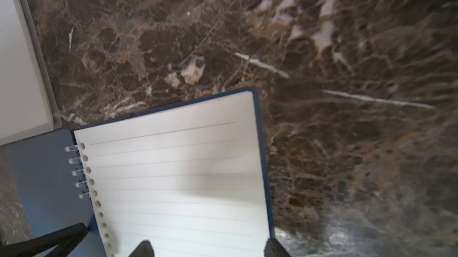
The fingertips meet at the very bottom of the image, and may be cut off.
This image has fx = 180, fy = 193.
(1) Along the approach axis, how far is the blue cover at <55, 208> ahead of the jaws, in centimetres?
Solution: 8.4 centimetres.
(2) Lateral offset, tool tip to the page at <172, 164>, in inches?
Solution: 1.0 inches to the left.
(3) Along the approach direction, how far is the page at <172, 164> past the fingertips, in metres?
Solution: 0.043 metres.
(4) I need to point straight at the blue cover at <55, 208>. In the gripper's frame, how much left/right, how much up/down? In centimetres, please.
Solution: 16.6 centimetres to the left / 5.5 centimetres down.
